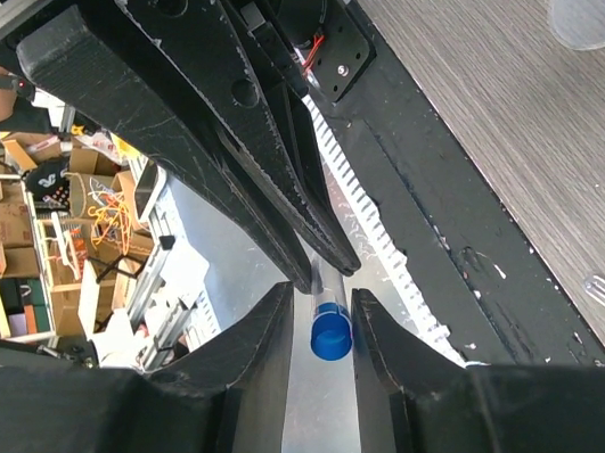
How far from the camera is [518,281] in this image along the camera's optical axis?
321mm

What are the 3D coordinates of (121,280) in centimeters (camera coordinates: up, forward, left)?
(-34.2, 285.9, 113.7)

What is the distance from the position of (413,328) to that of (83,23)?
355mm

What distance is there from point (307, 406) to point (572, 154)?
0.40 metres

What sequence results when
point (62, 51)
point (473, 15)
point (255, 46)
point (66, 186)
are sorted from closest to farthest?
point (62, 51), point (255, 46), point (473, 15), point (66, 186)

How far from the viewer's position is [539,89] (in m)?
0.31

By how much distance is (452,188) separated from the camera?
363mm

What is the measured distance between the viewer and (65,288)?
3.06 m

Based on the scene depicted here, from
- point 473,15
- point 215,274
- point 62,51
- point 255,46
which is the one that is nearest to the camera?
point 62,51

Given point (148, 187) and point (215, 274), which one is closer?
point (215, 274)

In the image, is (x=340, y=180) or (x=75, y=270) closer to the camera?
(x=340, y=180)

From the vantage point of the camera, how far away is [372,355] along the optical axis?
8.5cm

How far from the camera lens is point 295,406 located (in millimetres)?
543

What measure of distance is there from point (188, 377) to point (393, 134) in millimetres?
368

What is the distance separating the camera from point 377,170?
0.42 m

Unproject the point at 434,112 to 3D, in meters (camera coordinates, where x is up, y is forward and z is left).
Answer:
(0.097, 0.374, -0.112)

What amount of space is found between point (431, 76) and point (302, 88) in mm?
221

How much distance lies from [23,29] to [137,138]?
0.125 ft

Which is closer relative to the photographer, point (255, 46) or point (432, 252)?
point (255, 46)

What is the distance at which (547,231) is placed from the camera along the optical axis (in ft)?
1.00

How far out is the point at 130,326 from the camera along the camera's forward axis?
0.93m

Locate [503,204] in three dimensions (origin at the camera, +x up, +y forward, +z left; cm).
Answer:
(1.7, 33.0, -15.2)

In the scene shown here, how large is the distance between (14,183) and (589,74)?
170.91 inches
